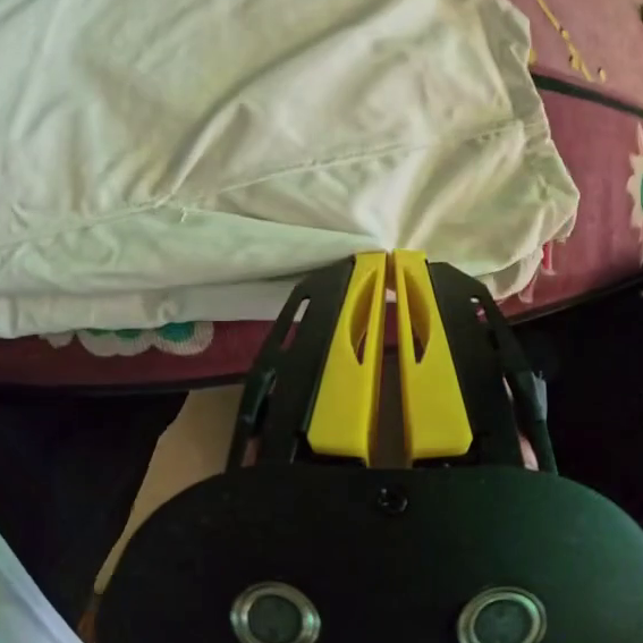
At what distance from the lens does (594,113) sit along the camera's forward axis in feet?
0.713

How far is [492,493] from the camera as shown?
47 mm

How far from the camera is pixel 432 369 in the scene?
0.242ft

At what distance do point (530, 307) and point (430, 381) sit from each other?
0.272 metres

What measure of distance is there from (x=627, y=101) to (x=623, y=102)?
17 mm

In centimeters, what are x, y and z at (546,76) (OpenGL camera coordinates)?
(22.6, 24.8, -20.3)

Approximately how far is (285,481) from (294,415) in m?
0.018

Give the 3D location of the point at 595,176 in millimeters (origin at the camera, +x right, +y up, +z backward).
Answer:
(301, 149, -235)

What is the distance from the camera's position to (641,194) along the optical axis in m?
0.250

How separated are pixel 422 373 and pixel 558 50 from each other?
0.408m

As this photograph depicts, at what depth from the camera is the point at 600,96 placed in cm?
21.3

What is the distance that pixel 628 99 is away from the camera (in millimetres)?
216

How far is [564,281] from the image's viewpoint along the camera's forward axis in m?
0.263

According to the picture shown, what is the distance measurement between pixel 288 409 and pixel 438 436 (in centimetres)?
3.3

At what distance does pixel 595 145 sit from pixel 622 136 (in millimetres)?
74

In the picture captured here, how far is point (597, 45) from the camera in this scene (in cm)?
19.6

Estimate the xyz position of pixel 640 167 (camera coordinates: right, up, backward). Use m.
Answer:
(0.419, 0.186, -0.240)

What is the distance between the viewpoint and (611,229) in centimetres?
25.3
